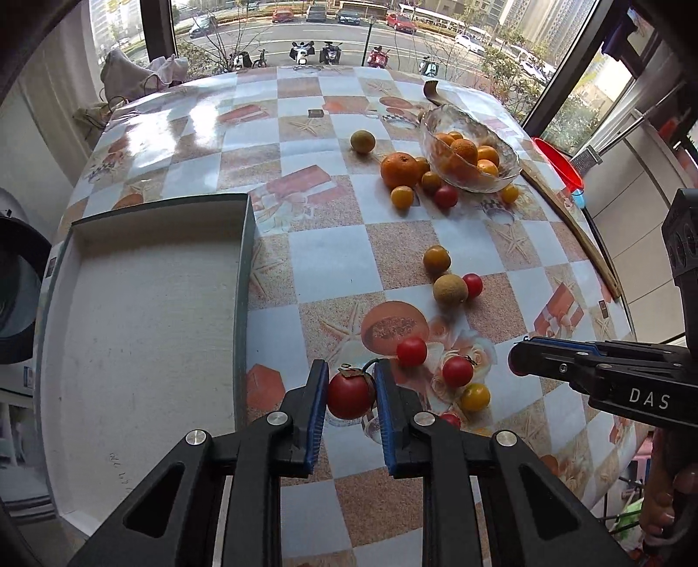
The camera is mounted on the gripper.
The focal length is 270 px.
Camera-to-spot at (286, 96) range? -> 30.2 centimeters.
Checking: how far is the spot at (224, 230) from my camera right now? -> 20.4 centimeters.
How far is the spot at (332, 470) from me, looking through this camera? -> 15.5 centimeters.
Work out how far the spot at (464, 148) is from the camera's viewpoint. -> 21.6 centimeters.
How much greater is the camera distance to the spot at (559, 203) than to the spot at (145, 338)? -> 13.0 centimeters.
Quick one: depth of the spot at (411, 184)? -> 23.9 centimeters.
Checking: how far is the spot at (145, 338) from the spot at (332, 470)? -> 16.9 centimeters.
